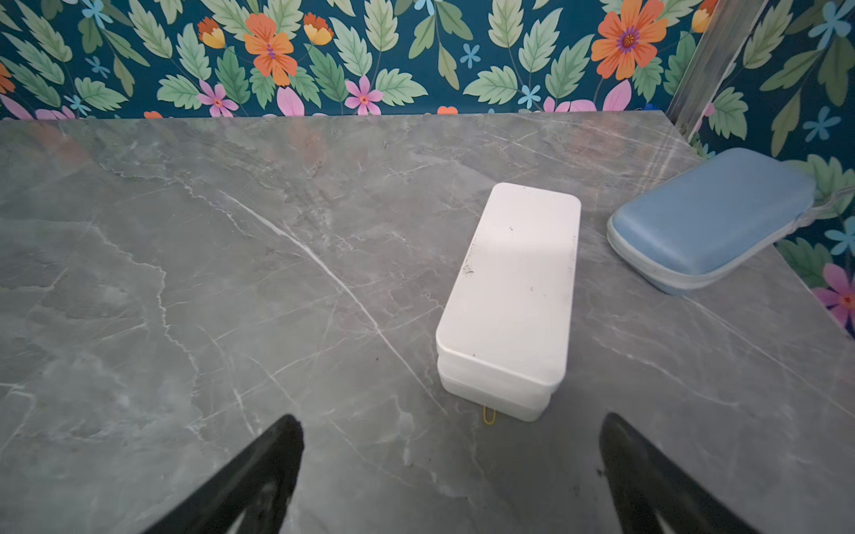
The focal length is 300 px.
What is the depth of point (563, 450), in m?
0.168
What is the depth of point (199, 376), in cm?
20.7
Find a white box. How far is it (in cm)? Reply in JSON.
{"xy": [503, 332], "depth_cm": 15.4}
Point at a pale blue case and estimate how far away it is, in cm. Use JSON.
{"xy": [722, 210], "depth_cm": 23.0}
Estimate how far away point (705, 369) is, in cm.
19.1
